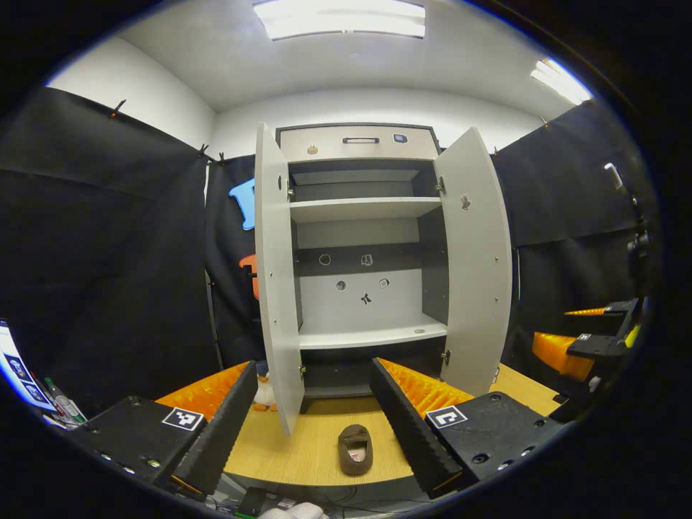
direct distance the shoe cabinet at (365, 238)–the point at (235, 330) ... 93.0 cm
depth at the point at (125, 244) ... 55.2 cm
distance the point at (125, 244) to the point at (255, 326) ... 82.9 cm
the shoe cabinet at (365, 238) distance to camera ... 88.3 cm
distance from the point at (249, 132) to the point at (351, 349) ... 185.5 cm
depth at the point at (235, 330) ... 114.6 cm
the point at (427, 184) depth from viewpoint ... 71.2 cm
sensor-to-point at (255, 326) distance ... 114.9 cm
